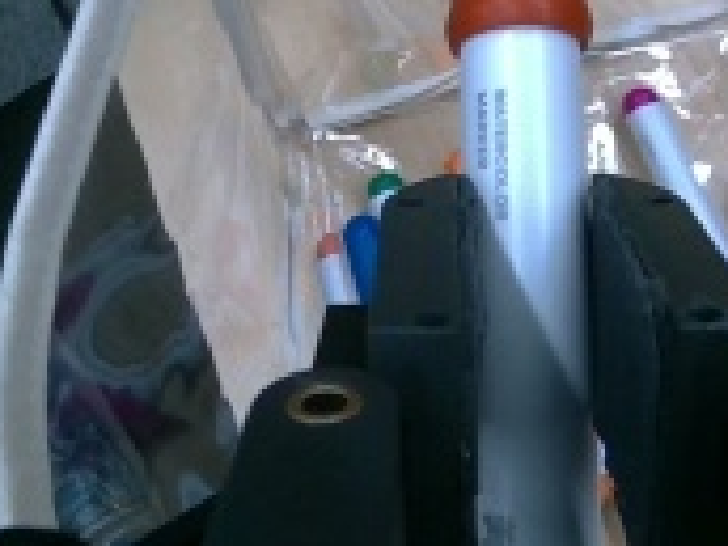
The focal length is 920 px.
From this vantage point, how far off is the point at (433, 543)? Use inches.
~3.2 in
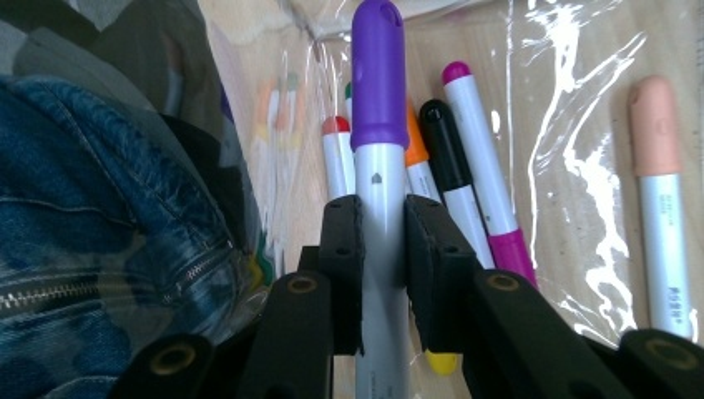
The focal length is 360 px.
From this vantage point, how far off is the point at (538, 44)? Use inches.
~7.3 in
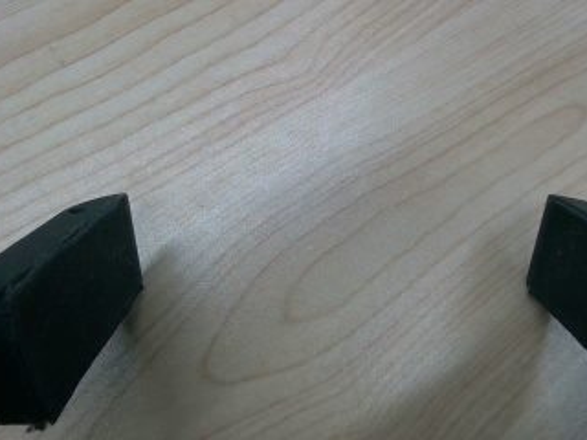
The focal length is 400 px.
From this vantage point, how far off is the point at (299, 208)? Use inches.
~4.1 in
